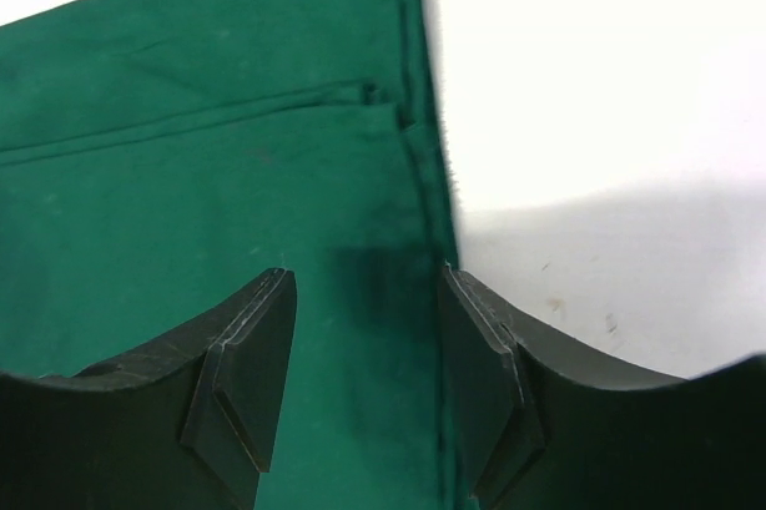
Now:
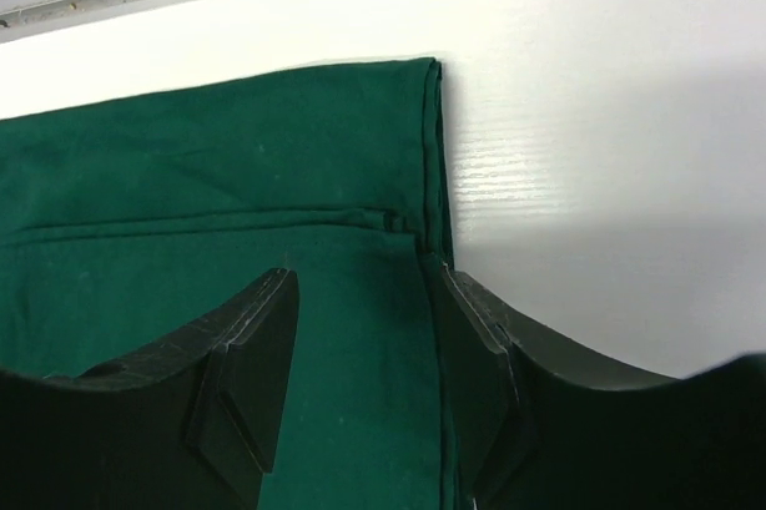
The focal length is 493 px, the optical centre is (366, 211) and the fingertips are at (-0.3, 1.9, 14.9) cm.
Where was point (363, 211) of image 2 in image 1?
[338, 88]
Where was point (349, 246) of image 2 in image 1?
[326, 128]
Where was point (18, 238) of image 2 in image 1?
out of view
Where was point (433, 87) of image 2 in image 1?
out of view
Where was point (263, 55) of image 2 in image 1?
out of view
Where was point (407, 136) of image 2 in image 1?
out of view
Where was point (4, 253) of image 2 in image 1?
out of view
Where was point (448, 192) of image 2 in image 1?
[429, 56]
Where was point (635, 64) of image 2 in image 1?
out of view
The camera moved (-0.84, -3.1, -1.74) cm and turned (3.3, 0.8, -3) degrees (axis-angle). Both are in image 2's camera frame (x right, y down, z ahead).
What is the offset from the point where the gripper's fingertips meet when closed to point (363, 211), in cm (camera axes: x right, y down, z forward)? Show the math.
Same point in image 1: (338, 88)
Lens distortion: small
With the camera's turn undone = (338, 88) rotated by (-3.3, -0.8, 3) degrees = (337, 116)
Shift in y = 116 - 211 = -95 px
Pixels from centre = 116 - 211 = -95 px
Depth = (focal length · move down - pixels from centre · move ahead) / shift = (493 · (-3.1) - (-95) · (-1.74)) / (-95) = (-1528.3 - 165.3) / (-95) = -1693.6 / (-95) = 17.8 cm
Right of the camera = (x - centre x) · depth / focal length = (363 - 366) · 17.8 / 493 = -0.1 cm
Down from the camera = (y - centre y) · depth / focal length = (211 - 211) · 17.8 / 493 = 0.0 cm
From the fingertips = (right, down, depth) - fingertips = (-0.1, 0.0, 17.8) - (-0.3, 1.9, 14.9) = (0.2, -1.9, 2.9) cm
Is that point where the fingertips would close? no
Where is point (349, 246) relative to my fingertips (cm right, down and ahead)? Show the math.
Same point in image 1: (326, 128)
Lens distortion: small
With the camera's turn undone = (326, 128) rotated by (-3.3, -0.8, 3) degrees = (323, 155)
Shift in y = 155 - 246 = -91 px
Pixels from centre = 155 - 211 = -56 px
Depth = (focal length · move down - pixels from centre · move ahead) / shift = (493 · (-3.1) - (-56) · (-1.74)) / (-91) = (-1528.3 - 97.44) / (-91) = -1625.74 / (-91) = 17.9 cm
Right of the camera = (x - centre x) · depth / focal length = (349 - 366) · 17.9 / 493 = -0.6 cm
Down from the camera = (y - centre y) · depth / focal length = (246 - 211) · 17.9 / 493 = 1.3 cm
From the fingertips = (right, down, depth) - fingertips = (-0.6, 1.3, 17.9) - (-0.3, 1.9, 14.9) = (-0.3, -0.6, 3.0) cm
Is that point where the fingertips would close? no
